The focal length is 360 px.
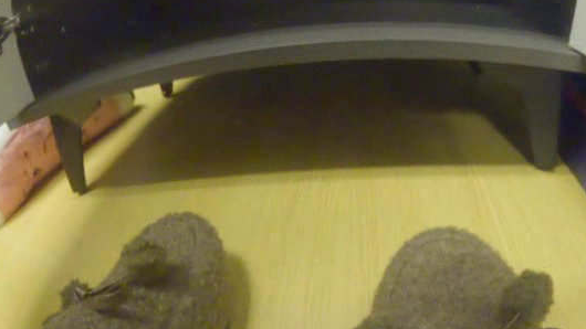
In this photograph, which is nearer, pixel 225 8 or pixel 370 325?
pixel 370 325

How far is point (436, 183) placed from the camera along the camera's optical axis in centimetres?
26.4

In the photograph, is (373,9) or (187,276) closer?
(187,276)

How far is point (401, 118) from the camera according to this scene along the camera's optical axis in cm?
36.2

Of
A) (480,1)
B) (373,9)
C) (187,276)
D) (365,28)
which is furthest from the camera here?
(480,1)

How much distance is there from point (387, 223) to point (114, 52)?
38.2 cm

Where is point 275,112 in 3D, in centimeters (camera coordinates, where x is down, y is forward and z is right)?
(-6.9, 41.0, -2.2)

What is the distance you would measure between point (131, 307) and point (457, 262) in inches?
5.38

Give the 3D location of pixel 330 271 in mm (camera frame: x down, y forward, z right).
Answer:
(74, 208, 21)

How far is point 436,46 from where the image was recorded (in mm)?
210

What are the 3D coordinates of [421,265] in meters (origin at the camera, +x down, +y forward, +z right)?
(0.045, 0.127, 0.050)

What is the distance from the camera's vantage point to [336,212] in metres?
0.252

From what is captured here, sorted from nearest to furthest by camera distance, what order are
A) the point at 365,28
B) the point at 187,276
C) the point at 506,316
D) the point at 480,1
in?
the point at 506,316, the point at 187,276, the point at 365,28, the point at 480,1

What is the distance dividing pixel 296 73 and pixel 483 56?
342 millimetres

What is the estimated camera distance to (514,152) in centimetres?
29.0

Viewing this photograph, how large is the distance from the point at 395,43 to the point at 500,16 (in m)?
0.204

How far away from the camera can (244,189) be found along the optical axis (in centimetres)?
29.3

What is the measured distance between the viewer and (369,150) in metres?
0.315

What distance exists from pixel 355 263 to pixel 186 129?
0.946ft

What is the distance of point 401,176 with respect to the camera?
278 mm

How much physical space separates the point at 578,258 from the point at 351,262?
0.162 metres

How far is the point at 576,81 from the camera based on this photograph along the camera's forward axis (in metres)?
0.239
